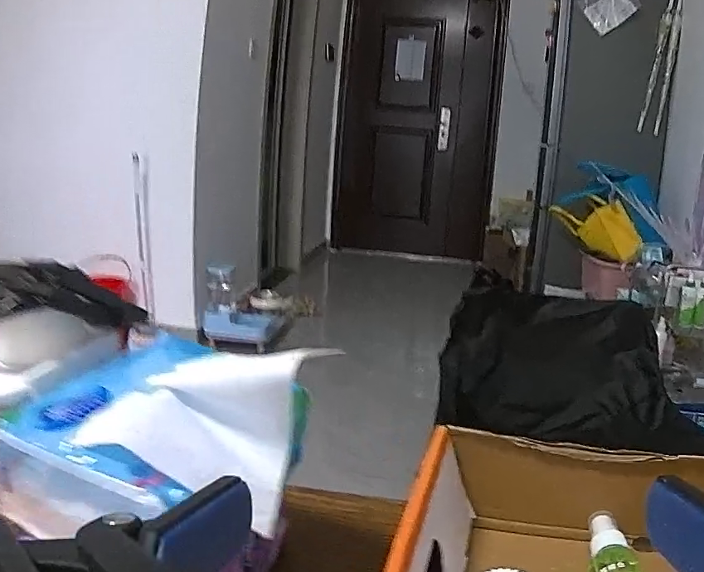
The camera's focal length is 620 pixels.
Can you see whether the spot at [623, 87] or the spot at [48, 314] is farther from the camera? -> spot at [623, 87]
Compute the norm of the vector from the spot at [559, 352] to the cardboard box @ [425, 548]. Give it in meters. -> 1.11
Say how far the spot at [390, 266] is from the spot at [327, 167]. Give it in meters. -> 0.89
Please verify whether the lens is less than 0.4 metres from the cardboard box @ [425, 548]. (Y/N) -> Y
The spot at [390, 266] nearer to the lens than the spot at [414, 415]? (Y/N) -> N
Taking the spot at [559, 352] as the reference, how far behind it is the spot at [298, 36] in depth? Give it in meters. -> 2.43
I'd like the distance from the camera to the spot at [327, 167]. Give it in meters. -> 4.49
Checking: how far is the spot at [48, 314] from the spot at [298, 36]? Give it in meters. -> 3.78
